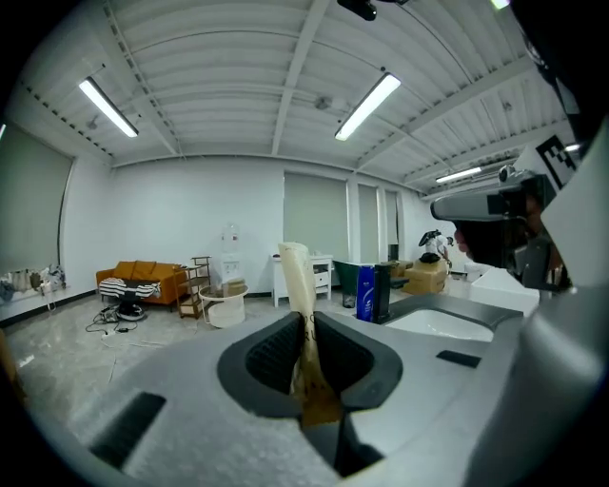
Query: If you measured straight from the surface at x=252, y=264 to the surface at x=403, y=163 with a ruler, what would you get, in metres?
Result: 4.10 metres
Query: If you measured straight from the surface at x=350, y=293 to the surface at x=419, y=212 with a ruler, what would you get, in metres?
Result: 3.84 metres
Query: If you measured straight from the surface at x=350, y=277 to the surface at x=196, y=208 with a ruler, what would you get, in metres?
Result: 3.19 metres
